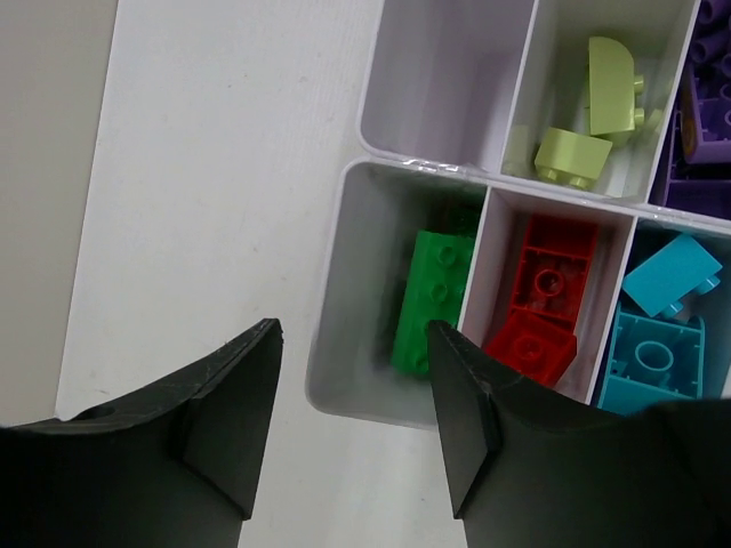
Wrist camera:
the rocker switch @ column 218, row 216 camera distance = No rocker switch in view.
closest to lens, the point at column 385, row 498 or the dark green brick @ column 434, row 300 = The dark green brick @ column 434, row 300.
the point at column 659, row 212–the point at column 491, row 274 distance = 7 centimetres.
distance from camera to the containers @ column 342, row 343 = 18 centimetres.
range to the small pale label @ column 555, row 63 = Not visible.
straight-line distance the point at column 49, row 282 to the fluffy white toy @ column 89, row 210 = Not in view.
